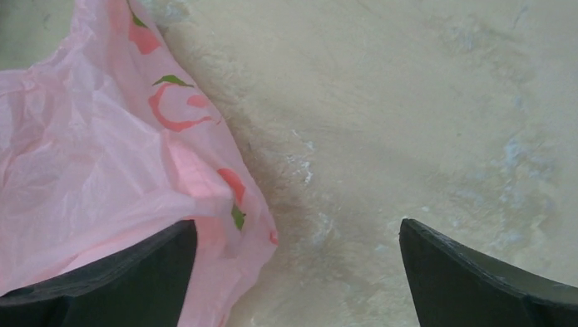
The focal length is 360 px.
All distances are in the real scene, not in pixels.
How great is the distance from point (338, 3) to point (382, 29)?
0.165ft

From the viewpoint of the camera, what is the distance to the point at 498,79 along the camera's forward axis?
1.023 feet

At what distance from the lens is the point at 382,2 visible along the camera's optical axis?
337 mm

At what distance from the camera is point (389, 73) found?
32.7cm

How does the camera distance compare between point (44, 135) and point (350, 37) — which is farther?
point (350, 37)

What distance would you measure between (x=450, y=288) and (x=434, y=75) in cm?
26.7

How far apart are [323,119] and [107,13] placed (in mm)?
199

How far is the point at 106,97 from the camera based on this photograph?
0.269 metres

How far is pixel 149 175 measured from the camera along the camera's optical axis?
0.243 metres

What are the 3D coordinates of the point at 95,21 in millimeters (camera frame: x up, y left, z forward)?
(113, 154, 291)

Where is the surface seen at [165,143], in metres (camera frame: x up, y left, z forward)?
(0.013, 0.083, 0.245)

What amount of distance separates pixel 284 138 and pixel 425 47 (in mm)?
154

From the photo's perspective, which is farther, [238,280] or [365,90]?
[365,90]

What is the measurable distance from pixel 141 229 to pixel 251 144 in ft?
0.445

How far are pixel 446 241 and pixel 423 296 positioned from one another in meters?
0.021

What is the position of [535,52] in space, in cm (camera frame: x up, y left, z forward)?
(9.9, -21.9, 31.0)

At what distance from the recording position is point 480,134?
0.308m

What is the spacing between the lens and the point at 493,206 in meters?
0.298

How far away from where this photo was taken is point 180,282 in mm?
128

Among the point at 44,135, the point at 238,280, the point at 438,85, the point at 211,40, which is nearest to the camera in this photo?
the point at 238,280

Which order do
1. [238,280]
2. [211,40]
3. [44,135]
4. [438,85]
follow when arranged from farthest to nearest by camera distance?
[211,40] → [438,85] → [44,135] → [238,280]

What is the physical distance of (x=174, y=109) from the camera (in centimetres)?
28.4

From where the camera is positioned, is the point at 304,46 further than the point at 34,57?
No
